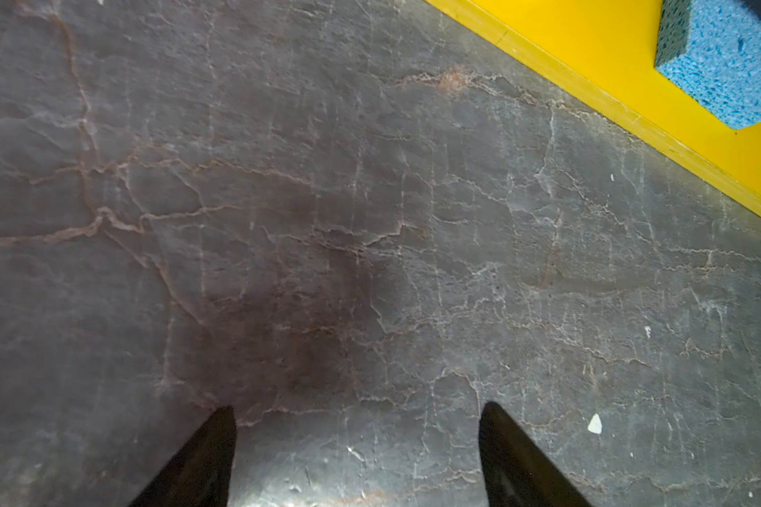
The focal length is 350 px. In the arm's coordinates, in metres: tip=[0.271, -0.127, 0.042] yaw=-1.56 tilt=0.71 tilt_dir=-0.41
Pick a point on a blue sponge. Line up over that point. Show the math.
Blue sponge: pixel (717, 26)
Going straight down, the gripper lands at: (321, 391)
Error right in the picture ≈ 0.222 m
Error up in the picture ≈ 0.173 m
Picture right, in the arm's axes = (cos(yaw), sin(yaw)) = (cos(-1.56), sin(-1.56)) = (0.011, -1.000)
Picture up, in the arm's axes = (-sin(yaw), cos(yaw)) = (1.000, 0.011)
Move = error right × picture right + error up × picture up = 0.222 × (0.011, -1.000) + 0.173 × (1.000, 0.011) = (0.175, -0.220) m
Target = tip + move = (0.271, -0.127) + (0.175, -0.220) = (0.446, -0.347) m
Length of the move = √(0.175² + (-0.220)²) = 0.281 m
Already lined up (within 0.02 m)? 0.281 ≥ 0.02, so no
